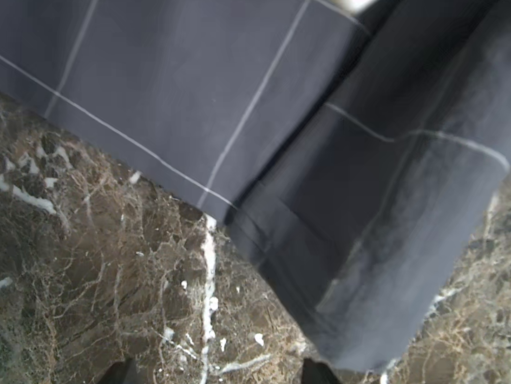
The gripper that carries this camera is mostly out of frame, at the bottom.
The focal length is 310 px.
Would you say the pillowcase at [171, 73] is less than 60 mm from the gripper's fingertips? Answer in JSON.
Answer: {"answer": false}
